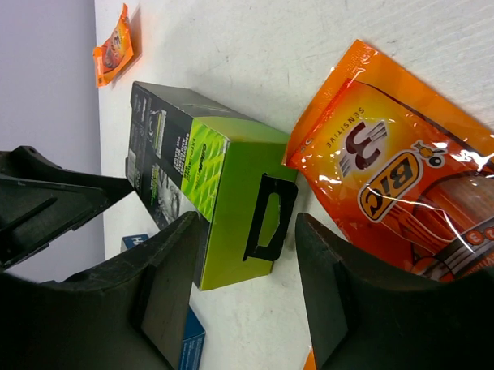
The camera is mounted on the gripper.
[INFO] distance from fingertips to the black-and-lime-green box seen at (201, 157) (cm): 5.0
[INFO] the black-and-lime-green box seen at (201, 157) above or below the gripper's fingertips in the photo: above
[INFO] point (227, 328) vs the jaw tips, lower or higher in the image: lower
